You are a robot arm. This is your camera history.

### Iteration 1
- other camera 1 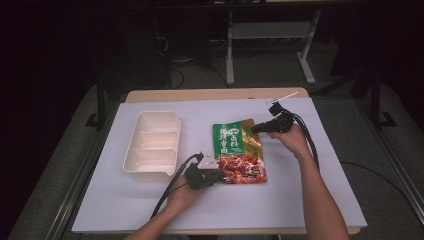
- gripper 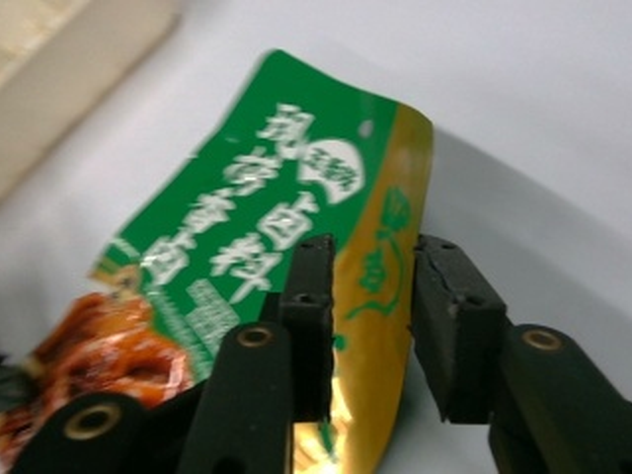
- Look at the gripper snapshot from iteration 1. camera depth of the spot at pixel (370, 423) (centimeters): 10.6
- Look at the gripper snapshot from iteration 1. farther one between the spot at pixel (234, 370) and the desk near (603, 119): desk near (603, 119)

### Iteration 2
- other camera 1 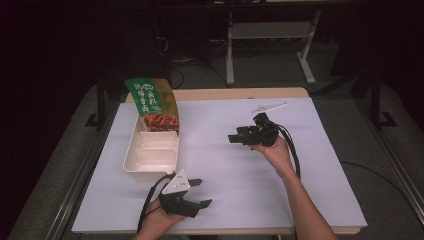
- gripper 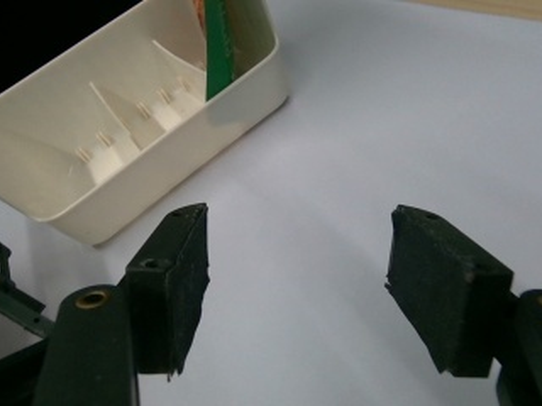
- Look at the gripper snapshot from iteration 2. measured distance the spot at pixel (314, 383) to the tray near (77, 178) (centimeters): 29.7
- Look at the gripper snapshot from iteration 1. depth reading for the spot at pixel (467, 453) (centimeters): 13.0
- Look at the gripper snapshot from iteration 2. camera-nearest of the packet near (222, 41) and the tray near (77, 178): packet
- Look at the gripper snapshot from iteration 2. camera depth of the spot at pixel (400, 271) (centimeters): 9.7
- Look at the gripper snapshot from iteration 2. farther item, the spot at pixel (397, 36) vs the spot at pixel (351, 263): spot at pixel (397, 36)
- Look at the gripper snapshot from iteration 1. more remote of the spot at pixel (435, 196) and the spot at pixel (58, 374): spot at pixel (58, 374)
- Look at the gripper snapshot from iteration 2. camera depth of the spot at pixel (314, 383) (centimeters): 17.6
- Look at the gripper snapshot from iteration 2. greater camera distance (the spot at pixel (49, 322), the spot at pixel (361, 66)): spot at pixel (361, 66)
